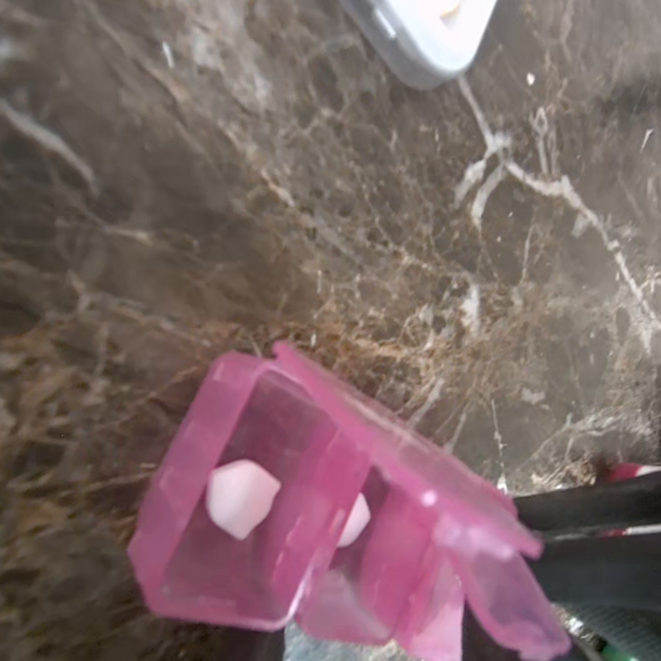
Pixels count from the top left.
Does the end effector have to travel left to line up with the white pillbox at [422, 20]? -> nope
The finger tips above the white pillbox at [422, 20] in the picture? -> nope
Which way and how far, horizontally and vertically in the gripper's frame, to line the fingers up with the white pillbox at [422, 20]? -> 1.1 cm to the right, 10.8 cm up
